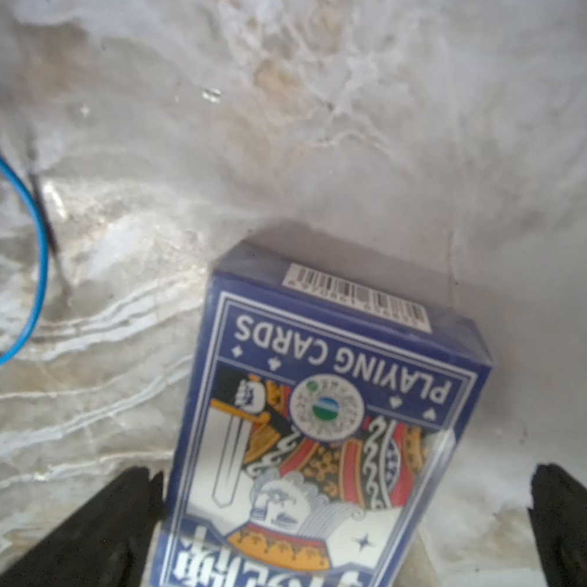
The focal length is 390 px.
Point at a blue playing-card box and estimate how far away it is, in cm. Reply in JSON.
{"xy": [325, 428], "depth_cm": 8.6}
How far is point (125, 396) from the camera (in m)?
0.108
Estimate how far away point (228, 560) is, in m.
0.098
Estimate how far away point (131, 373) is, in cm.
10.5
